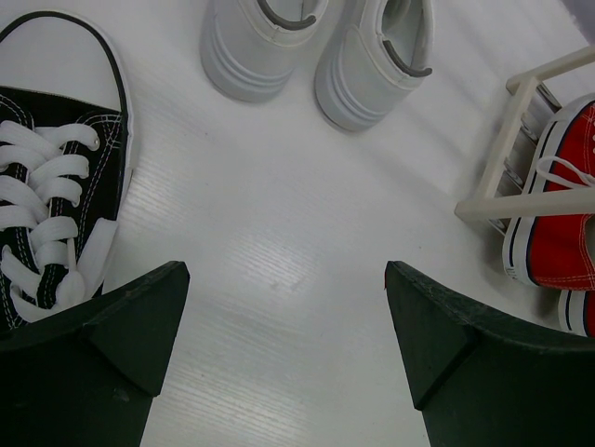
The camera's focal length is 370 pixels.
If the white rubber sole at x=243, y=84 and the red sneaker at x=544, y=253 were swept rightward together in the camera's view, which of the red sneaker at x=544, y=253 or the white rubber sole would be at the back, liable to be bumped from behind?
=> the white rubber sole
If you average the pixel positions of the red sneaker at x=544, y=253 and the white rubber sole, is the result to the right or left of the white rubber sole?
=> right
If the two were slid sideways, each keeping its distance from the camera, until they overlapped in the picture, which of the red sneaker at x=544, y=253 or the black sneaker at x=65, y=107 would be on top?
=> the black sneaker
For a time-of-flight sensor at the lens, would the red sneaker at x=544, y=253 or the black sneaker at x=65, y=107 return its echo later? Answer the red sneaker at x=544, y=253 or the black sneaker at x=65, y=107.
=> the red sneaker
If you pan a magnifier downward starting at the photo's top edge, which of the white rubber sole or the red sneaker at x=544, y=253 does it pass over first?
=> the white rubber sole
